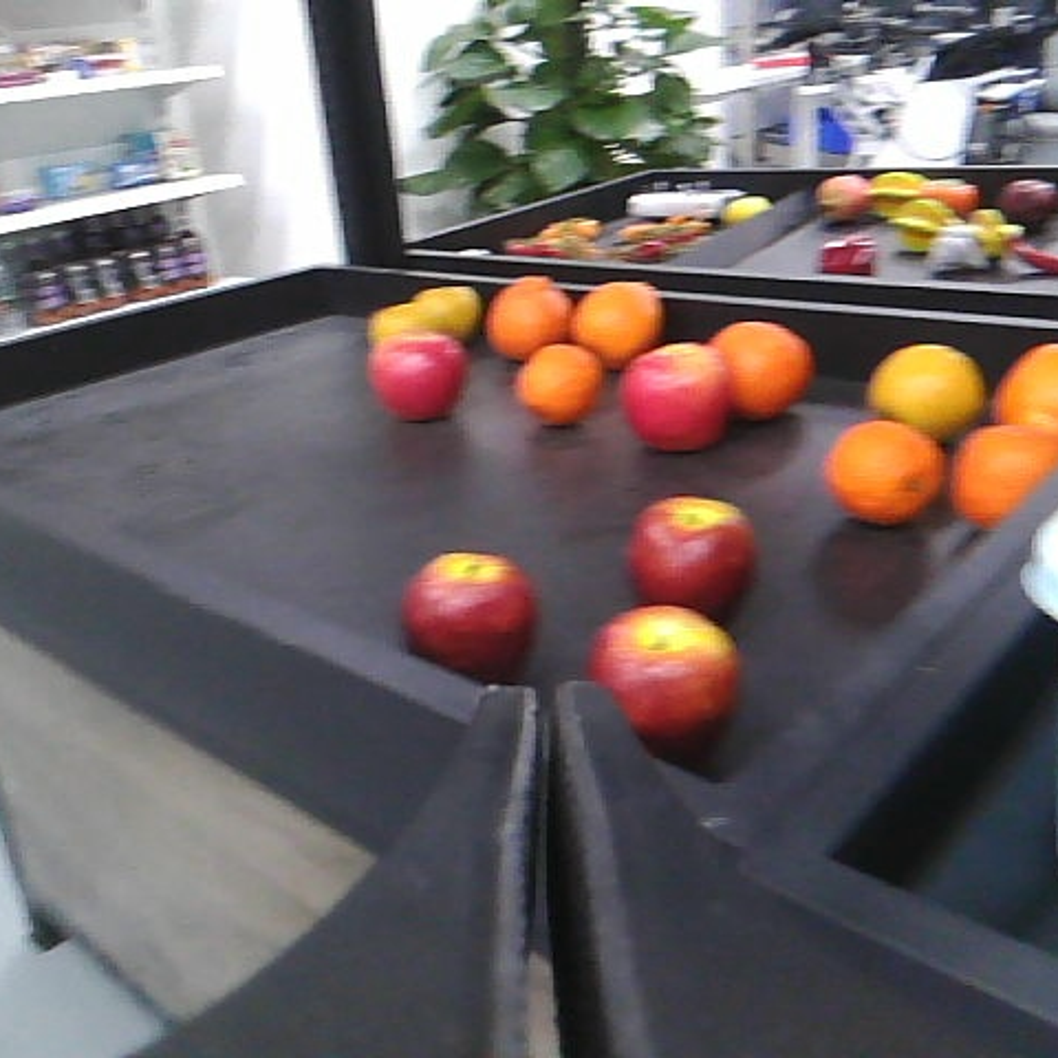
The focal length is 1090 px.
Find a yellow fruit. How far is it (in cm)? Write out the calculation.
Position in the image: (926, 386)
Edge pixels: (879, 364), (981, 410)
Size in pixels = √((981 − 879)² + (410 − 364)²) = 112 px
Physical size ≈ 8.6 cm
Distance = focal length × physical size ÷ size in pixels = 1090 × 8.6 ÷ 112 = 83.7 cm
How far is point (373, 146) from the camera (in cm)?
152.7
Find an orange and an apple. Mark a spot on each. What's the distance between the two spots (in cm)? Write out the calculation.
Orange: pixel (882, 468), depth ≈ 73.3 cm
Apple: pixel (470, 605), depth ≈ 57.8 cm
Gap in the image plane ≈ 27.8 cm
Depth gap = 73.3 − 57.8 = 15.5 cm
Straight-line distance = √(gap in the image plane² + depth gap²) = √(27.8² + 15.5²) = 31.8 cm
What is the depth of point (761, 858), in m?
0.38
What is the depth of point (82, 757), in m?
1.05
